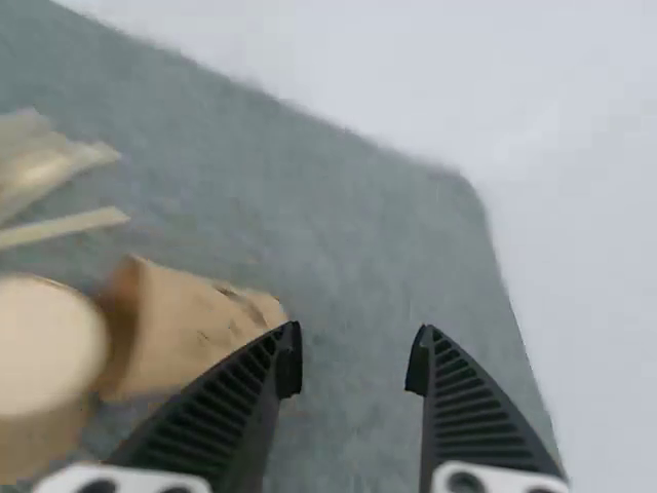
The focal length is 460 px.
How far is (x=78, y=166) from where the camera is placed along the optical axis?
0.29 metres

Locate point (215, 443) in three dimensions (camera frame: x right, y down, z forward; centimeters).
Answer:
(-2.0, 3.6, 8.6)

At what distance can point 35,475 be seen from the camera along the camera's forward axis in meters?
0.21

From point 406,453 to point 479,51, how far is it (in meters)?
0.39

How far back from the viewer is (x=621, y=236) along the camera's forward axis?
1.460 feet

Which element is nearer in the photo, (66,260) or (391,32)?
(66,260)

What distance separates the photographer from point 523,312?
50.2cm

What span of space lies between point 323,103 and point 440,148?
17.1 cm

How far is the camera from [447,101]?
1.750 ft

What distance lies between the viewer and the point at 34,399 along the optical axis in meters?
0.16

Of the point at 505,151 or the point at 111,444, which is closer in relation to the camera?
the point at 111,444

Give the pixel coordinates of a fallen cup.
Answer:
[185, 329]

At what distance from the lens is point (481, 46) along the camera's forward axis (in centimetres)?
47.5

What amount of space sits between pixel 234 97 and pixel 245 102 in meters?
0.01

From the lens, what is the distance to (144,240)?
0.973 ft

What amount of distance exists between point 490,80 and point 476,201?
13.3cm

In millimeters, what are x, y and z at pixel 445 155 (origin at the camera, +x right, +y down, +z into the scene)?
(154, -113, 589)

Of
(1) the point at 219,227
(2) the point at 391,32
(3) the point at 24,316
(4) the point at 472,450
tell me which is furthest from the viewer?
(2) the point at 391,32
